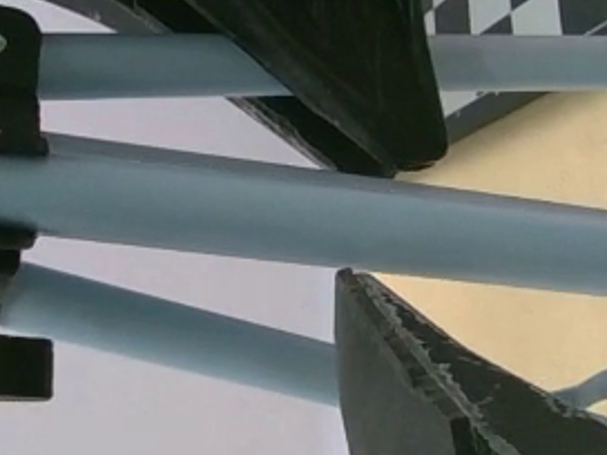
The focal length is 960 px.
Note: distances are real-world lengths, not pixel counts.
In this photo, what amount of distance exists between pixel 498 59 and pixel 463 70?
0.033ft

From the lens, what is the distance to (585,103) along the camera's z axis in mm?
483

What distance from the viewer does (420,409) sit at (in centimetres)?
10.0

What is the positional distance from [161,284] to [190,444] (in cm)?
10.8

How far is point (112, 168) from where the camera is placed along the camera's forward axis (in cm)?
14.8

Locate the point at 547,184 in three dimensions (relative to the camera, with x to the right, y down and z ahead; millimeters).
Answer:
(123, -23, 507)

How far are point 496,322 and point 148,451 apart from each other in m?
0.247

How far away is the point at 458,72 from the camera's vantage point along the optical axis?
8.57 inches

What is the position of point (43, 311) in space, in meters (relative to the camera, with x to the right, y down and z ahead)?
(-0.048, 0.015, 0.174)

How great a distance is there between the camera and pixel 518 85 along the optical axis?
0.747 feet

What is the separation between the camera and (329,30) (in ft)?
0.625

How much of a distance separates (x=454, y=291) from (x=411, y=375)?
1.559 feet

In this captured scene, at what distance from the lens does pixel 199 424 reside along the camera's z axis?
652 millimetres

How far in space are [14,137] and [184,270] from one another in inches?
20.77

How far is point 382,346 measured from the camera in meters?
0.118

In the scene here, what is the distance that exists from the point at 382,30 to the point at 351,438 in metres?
0.090

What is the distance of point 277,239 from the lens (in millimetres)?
155

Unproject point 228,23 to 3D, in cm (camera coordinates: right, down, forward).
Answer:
(-1.5, -4.0, 18.6)
